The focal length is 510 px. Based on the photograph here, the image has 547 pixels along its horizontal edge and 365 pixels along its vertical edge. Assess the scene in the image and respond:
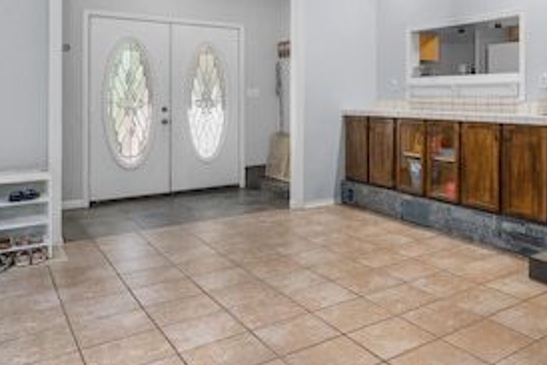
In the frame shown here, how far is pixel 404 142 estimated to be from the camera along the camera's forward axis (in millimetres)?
4984

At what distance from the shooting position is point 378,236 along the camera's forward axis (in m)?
4.52

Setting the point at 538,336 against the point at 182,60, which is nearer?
the point at 538,336

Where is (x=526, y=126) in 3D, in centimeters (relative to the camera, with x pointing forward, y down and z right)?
(359, -40, 192)

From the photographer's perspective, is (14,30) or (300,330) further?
(14,30)

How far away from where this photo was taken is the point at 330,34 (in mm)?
5695

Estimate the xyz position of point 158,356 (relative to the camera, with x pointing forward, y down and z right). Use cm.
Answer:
(282, 79, -48)

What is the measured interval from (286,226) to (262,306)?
5.97 ft

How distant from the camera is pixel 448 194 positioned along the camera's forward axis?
4.51 m

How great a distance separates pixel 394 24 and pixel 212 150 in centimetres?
284

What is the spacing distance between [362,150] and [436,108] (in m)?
0.98

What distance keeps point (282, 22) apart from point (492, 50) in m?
3.33

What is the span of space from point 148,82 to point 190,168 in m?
1.15

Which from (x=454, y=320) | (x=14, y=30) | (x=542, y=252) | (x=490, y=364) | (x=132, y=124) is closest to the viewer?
(x=490, y=364)

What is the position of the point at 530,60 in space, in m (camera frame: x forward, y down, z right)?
(3.98, -1.03, 2.20)

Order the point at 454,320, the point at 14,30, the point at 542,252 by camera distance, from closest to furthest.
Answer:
the point at 454,320, the point at 542,252, the point at 14,30

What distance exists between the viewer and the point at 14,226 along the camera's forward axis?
442 centimetres

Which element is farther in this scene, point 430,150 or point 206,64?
point 206,64

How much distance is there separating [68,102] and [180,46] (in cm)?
131

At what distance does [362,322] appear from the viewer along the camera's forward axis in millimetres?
2907

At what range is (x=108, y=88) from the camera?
642 cm

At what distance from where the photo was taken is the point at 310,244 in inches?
174

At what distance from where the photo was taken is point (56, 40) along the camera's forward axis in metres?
4.59
